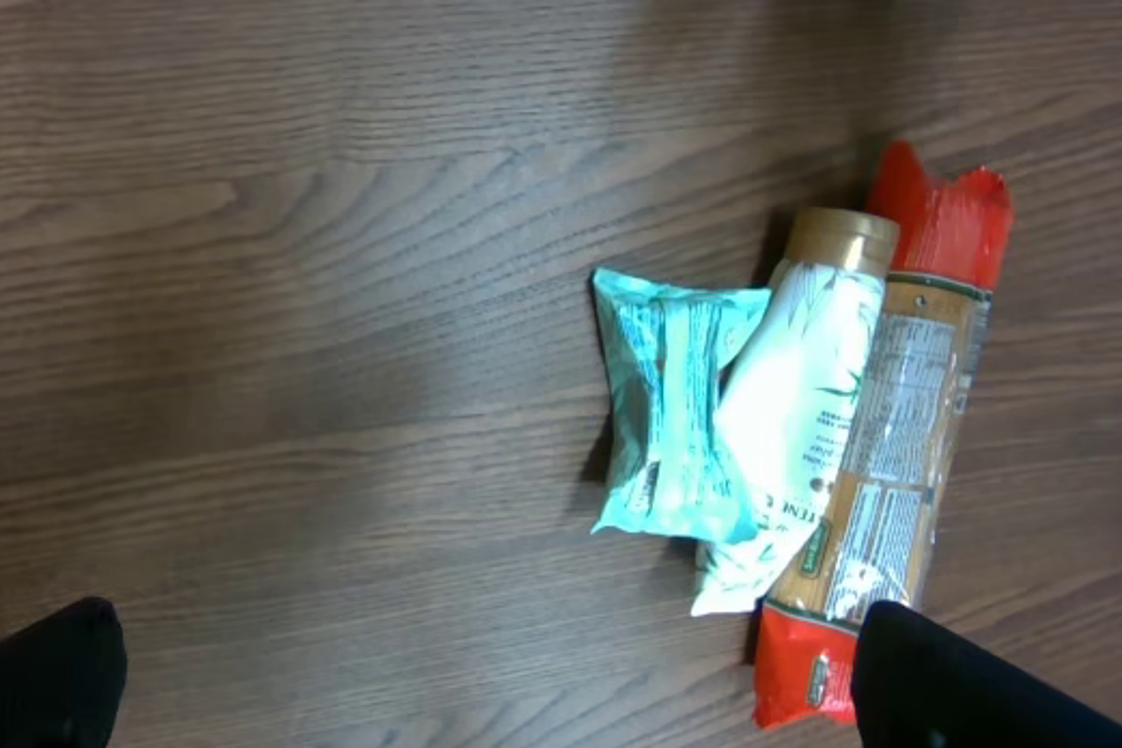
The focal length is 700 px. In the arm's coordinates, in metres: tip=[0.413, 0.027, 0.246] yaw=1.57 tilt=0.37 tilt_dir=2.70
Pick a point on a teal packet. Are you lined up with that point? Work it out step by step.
Teal packet: pixel (675, 330)
Going straight down, the gripper lands at: (391, 396)
Error right in the image ≈ 0.129 m
Error up in the image ≈ 0.034 m
Image right, in the arm's axes = (cos(yaw), sin(yaw)) = (cos(1.57), sin(1.57)) = (0.001, 1.000)
Image up, in the arm's axes = (-sin(yaw), cos(yaw)) = (-1.000, 0.001)
Move = error right × image right + error up × image up = 0.129 × (0.001, 1.000) + 0.034 × (-1.000, 0.001) = (-0.034, 0.129) m
Target = tip + move = (0.413, 0.027) + (-0.034, 0.129) = (0.379, 0.156) m
Distance to move = √((-0.034)² + 0.129²) = 0.133 m
Lined up (within 0.02 m)? 0.133 ≥ 0.02, so no
